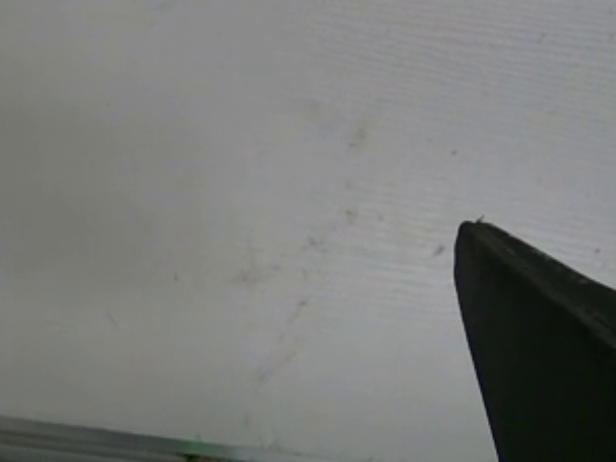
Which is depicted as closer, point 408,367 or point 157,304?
point 157,304

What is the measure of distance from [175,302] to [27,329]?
0.226 feet

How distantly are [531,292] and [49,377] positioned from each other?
0.302 meters

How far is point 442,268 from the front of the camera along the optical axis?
363 millimetres

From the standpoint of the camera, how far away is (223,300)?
1.182 feet

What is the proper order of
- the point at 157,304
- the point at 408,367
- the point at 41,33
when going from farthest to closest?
the point at 408,367, the point at 157,304, the point at 41,33

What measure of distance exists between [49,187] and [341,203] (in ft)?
0.413

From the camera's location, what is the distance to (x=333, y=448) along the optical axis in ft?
1.303

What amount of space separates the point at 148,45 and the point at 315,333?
150 millimetres

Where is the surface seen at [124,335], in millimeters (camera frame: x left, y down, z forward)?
(84, 47, 363)

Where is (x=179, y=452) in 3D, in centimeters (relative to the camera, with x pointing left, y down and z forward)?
(6.3, 10.7, 39.1)

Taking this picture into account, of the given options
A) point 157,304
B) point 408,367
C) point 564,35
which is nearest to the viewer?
point 564,35

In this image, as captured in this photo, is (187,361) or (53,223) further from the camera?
(187,361)

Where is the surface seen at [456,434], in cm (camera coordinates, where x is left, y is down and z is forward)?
(-7.1, 9.7, 39.9)

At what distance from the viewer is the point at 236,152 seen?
0.333 metres

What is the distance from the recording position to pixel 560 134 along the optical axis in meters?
0.344

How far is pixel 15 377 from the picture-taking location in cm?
36.7

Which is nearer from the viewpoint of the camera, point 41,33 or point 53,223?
point 41,33

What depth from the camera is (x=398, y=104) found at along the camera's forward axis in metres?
0.332

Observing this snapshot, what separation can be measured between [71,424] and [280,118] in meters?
0.179

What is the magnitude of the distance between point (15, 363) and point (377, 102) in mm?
204

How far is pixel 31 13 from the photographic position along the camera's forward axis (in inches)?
11.91

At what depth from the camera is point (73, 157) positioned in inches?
12.90
